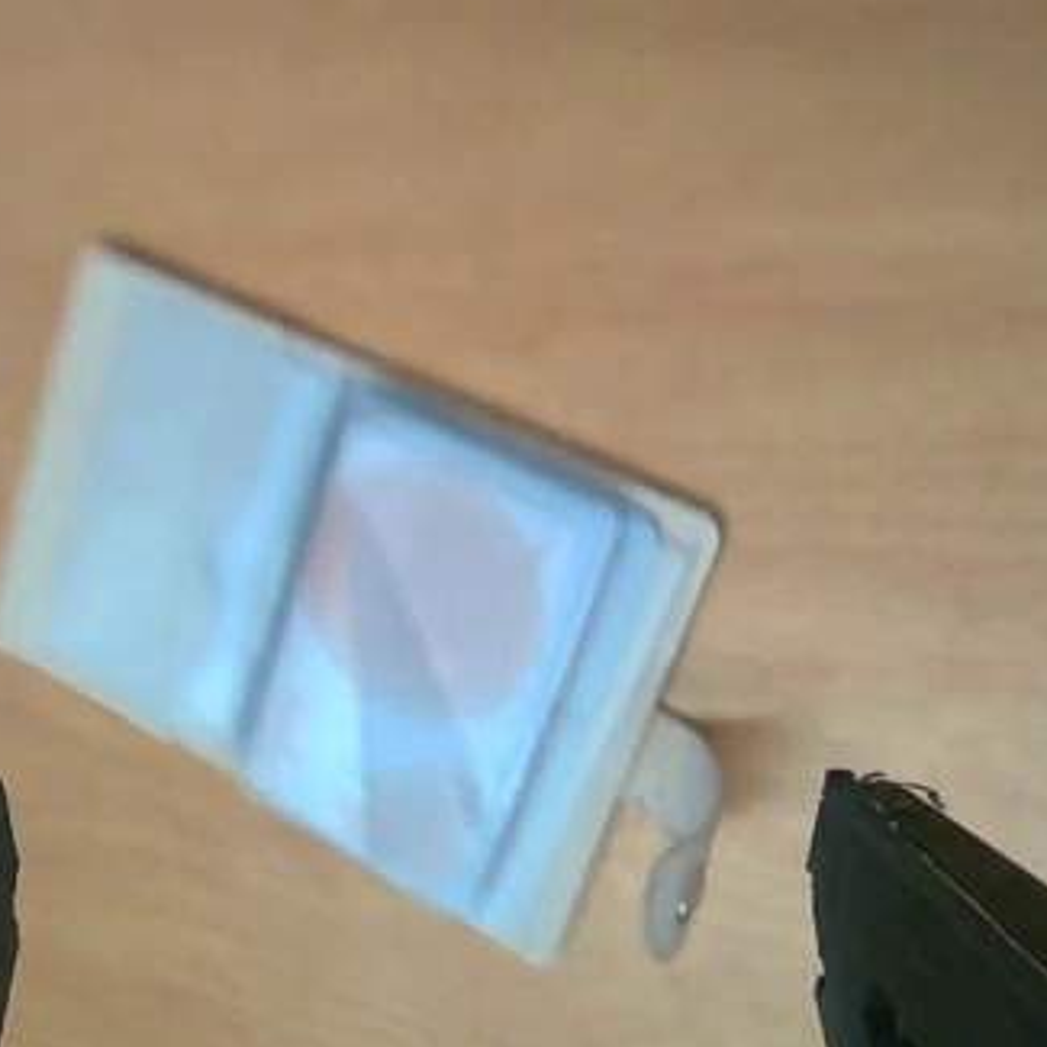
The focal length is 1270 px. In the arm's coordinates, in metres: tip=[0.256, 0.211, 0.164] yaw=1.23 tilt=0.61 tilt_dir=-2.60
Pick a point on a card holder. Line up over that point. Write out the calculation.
Card holder: pixel (323, 571)
Spot straight below the gripper: (816, 525)
Offset right in the image ≈ -0.103 m
Offset up in the image ≈ -0.018 m
Image right, in the arm's axes = (cos(yaw), sin(yaw)) = (cos(1.23), sin(1.23)) = (0.334, 0.942)
Image up, in the arm's axes = (-sin(yaw), cos(yaw)) = (-0.942, 0.334)
Move = offset right × image right + offset up × image up = -0.103 × (0.334, 0.942) + (-0.018) × (-0.942, 0.334) = (-0.017, -0.103) m
New position = tip + move = (0.256, 0.211) + (-0.017, -0.103) = (0.239, 0.108) m
Distance to move = √((-0.017)² + (-0.103)²) = 0.104 m
Lined up before the move (within 0.02 m)? 0.104 ≥ 0.02, so no
